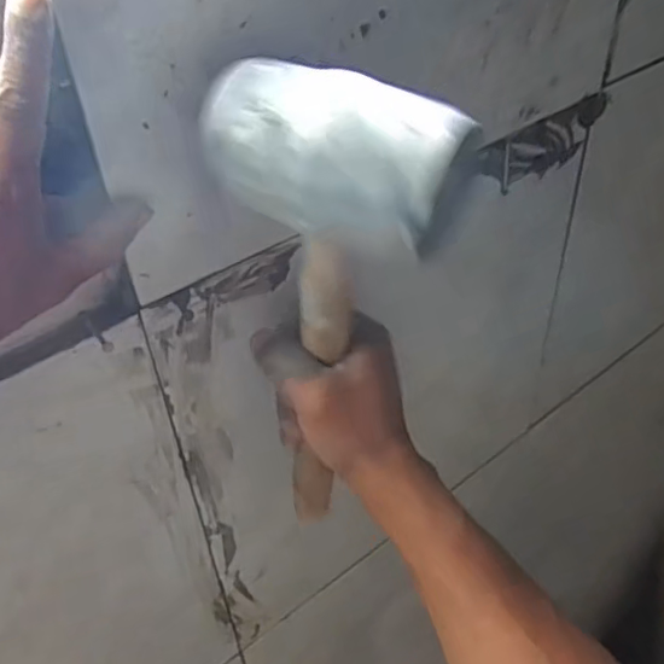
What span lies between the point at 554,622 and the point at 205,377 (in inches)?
9.37

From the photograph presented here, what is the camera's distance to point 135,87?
317mm

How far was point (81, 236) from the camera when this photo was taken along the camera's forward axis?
0.315 meters

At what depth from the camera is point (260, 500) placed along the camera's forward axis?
0.539m

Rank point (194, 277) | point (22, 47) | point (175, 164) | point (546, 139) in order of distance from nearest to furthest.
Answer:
point (22, 47) < point (175, 164) < point (194, 277) < point (546, 139)

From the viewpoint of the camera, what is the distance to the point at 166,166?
34.5cm

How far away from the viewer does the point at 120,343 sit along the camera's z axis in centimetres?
38.0

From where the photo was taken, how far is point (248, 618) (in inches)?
24.32

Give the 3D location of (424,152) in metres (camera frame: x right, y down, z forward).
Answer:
(0.035, -0.069, 0.271)

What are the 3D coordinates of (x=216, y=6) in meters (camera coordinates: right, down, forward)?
(-0.052, -0.146, 0.317)

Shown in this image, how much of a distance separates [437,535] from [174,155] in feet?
0.770

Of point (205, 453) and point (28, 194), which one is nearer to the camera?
point (28, 194)

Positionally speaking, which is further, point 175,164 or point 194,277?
point 194,277

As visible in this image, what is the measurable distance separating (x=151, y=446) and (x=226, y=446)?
2.44 inches

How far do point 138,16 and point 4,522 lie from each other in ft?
0.905

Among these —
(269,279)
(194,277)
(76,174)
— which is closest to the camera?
(76,174)

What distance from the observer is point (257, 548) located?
57.1 centimetres

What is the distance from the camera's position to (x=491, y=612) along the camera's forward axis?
354 mm

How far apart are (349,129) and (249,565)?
41.0 cm

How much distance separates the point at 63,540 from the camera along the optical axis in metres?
0.429

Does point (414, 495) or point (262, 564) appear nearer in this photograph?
point (414, 495)

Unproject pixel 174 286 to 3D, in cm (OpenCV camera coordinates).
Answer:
(-8.5, -2.4, 38.1)

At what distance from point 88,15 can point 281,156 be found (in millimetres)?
100
